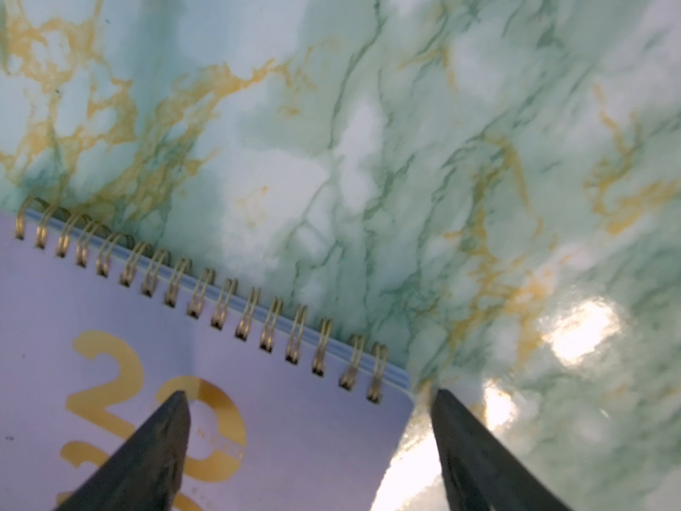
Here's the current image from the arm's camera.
After a 180-degree roll of the camera about its lens axis, is the spiral binding at pixel <243, 327> pictured to the left or right of the lilac card-covered calendar at pixel <108, 331>?
Answer:
Left.
Which direction, right or left, would the lilac card-covered calendar at pixel <108, 331> need to go to end up on the other side of the spiral binding at pixel <243, 327> as seen by the camera?
Answer:
Right.
